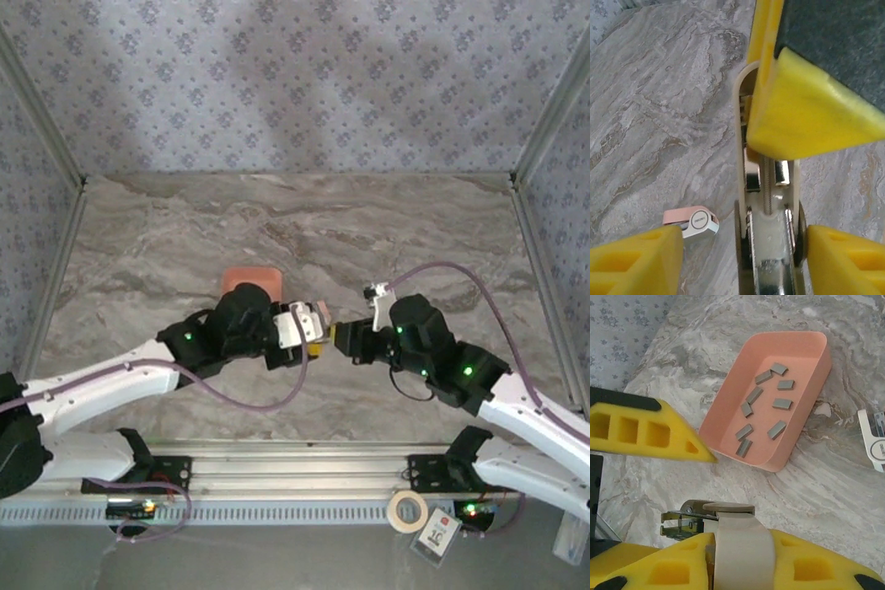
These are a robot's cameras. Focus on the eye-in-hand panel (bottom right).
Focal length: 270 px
Query: how far is the hand from the salmon tray near (x=808, y=411) at the finger tips
Result: 257 mm
